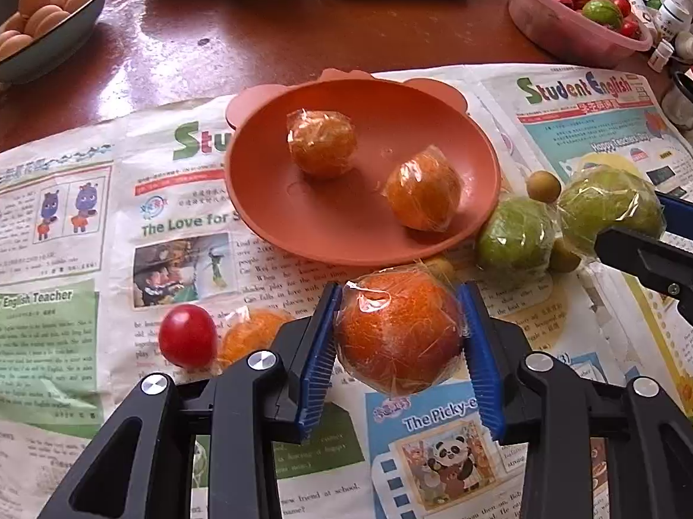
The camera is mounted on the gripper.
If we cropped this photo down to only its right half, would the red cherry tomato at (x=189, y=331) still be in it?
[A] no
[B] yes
A
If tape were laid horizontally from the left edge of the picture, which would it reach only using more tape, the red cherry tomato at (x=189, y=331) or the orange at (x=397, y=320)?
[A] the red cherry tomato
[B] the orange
B
